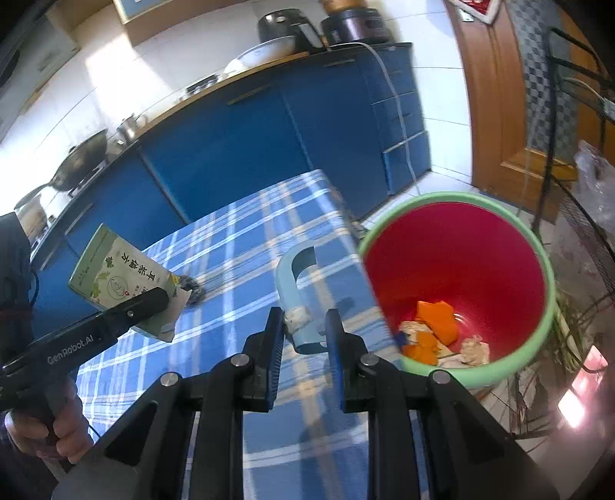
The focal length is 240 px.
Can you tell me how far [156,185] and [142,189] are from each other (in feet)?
0.158

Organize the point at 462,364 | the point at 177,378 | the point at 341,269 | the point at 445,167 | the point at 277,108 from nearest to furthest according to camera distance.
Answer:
the point at 177,378, the point at 341,269, the point at 462,364, the point at 277,108, the point at 445,167

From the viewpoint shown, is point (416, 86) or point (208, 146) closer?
point (208, 146)

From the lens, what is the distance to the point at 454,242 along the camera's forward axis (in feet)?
0.983

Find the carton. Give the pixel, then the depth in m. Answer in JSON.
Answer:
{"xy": [119, 281], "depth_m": 0.132}

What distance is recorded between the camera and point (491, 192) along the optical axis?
88.7 cm

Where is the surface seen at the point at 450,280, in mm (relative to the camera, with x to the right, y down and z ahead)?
(249, 44, 347)

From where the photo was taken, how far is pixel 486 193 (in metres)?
0.909

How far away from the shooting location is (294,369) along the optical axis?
0.175m

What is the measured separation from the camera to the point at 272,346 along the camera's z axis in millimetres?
86

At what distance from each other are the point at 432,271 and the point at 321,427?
311 mm

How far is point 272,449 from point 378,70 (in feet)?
3.815

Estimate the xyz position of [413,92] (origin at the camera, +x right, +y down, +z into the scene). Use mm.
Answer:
(547, -819, 889)

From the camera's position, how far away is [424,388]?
6.4cm

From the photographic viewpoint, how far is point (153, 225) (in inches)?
24.48

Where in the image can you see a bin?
(546, 269)

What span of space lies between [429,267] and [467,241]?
0.082m

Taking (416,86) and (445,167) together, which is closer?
(416,86)

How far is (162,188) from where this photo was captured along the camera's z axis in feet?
1.932
